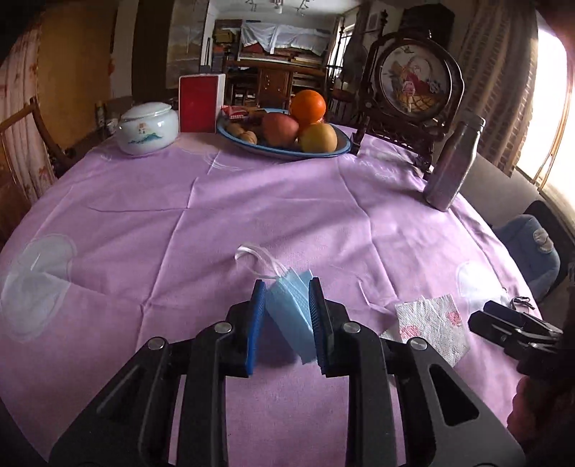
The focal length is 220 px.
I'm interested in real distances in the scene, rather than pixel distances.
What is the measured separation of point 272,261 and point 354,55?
3.100 metres

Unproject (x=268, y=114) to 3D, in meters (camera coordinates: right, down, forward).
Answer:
(-0.039, -0.232, 0.399)

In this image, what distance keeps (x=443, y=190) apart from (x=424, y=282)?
0.794ft

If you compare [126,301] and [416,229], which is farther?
[416,229]

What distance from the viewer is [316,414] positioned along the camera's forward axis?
0.375 feet

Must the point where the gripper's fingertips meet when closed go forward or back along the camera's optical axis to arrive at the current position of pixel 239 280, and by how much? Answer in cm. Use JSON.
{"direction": "forward", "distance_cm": 6.1}

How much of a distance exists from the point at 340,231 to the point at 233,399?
214mm

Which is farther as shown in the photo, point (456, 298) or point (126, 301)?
point (456, 298)

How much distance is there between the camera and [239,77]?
2797mm

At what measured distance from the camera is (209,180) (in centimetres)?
29.9

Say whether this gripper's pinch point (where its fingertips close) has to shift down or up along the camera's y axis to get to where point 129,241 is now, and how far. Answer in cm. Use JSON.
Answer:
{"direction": "up", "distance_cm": 2.2}

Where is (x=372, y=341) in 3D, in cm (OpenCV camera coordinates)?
(2.9, 3.9, 6.6)

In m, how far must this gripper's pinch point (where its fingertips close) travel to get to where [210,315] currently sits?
0.077

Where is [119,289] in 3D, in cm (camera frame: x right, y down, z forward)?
(-15.3, 5.4, 15.3)

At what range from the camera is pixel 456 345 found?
15.0 centimetres

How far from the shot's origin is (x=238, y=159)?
36.3cm

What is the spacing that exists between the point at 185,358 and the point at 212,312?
0.103 metres

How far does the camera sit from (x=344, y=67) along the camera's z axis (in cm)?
246.0

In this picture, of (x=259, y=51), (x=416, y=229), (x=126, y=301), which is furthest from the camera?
(x=259, y=51)

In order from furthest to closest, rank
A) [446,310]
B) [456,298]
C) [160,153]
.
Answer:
1. [160,153]
2. [456,298]
3. [446,310]

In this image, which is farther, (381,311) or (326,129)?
(326,129)

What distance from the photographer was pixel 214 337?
2.71 inches

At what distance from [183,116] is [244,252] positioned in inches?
15.82

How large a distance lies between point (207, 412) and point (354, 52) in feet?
10.676

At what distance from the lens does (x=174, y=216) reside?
0.767ft

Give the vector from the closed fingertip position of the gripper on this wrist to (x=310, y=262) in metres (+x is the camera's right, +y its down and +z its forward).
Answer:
(0.023, -0.002, 0.091)

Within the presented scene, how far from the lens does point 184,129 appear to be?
17.26 inches
